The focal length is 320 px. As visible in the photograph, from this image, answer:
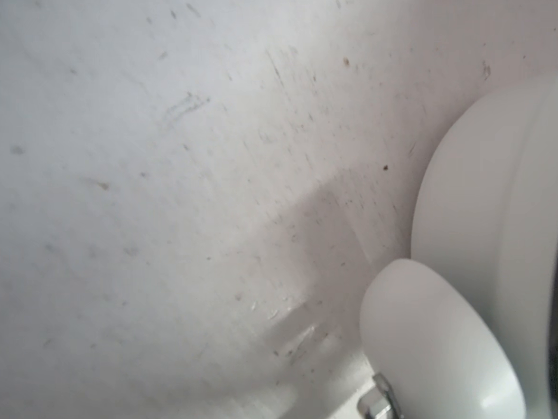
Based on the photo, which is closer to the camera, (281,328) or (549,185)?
(549,185)

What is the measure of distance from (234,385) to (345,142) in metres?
0.072

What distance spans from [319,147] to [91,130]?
1.97 inches

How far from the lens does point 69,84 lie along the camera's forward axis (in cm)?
7.7

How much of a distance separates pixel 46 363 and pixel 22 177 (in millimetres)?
36

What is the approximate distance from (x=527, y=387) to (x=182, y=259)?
8.7cm

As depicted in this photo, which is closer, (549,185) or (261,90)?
(549,185)

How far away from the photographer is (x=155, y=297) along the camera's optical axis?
84 millimetres

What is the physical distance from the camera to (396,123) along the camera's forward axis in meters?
0.096

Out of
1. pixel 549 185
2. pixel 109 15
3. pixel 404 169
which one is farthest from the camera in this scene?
pixel 404 169

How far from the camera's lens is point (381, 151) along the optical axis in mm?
96

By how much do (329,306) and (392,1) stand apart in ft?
0.282

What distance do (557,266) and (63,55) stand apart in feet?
0.347

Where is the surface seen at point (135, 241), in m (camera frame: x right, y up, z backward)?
(-0.031, -0.007, -0.082)

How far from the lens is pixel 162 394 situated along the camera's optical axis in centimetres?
8.6

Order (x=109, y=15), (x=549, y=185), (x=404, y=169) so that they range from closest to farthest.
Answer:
(x=549, y=185)
(x=109, y=15)
(x=404, y=169)

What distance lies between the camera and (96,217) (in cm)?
8.0

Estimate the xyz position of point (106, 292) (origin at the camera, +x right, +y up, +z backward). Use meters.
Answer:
(-0.037, -0.018, -0.082)

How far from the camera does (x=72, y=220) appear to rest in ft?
0.260

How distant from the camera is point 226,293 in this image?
8.8cm

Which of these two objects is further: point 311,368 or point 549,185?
point 311,368

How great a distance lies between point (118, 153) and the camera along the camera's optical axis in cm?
8.0

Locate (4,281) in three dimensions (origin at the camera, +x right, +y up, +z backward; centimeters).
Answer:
(-5.2, -1.4, -7.7)
